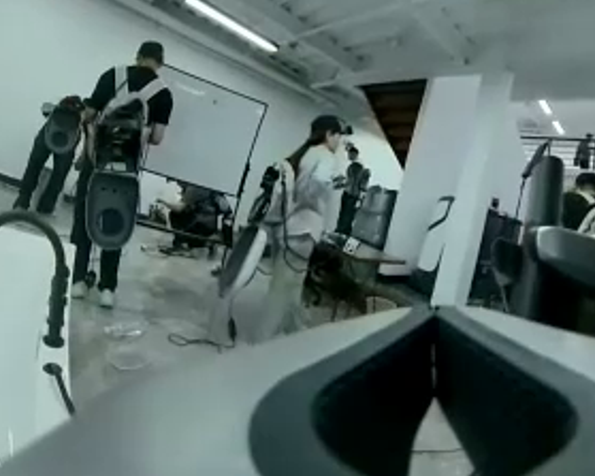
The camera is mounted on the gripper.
3D distance between the point at (x=229, y=167) and the point at (x=500, y=116) - 8 feet
3D distance between the point at (x=267, y=310) and the point at (x=412, y=65) - 9 feet
sensor-to-point at (x=500, y=116) distance - 7 feet
the point at (x=199, y=165) distance from lens - 9 feet
sensor-to-point at (x=231, y=267) distance - 7 feet
viewer distance to the point at (x=205, y=178) - 9 feet
estimated depth of the point at (x=229, y=167) - 9 feet
camera depth of the point at (x=267, y=310) - 7 feet
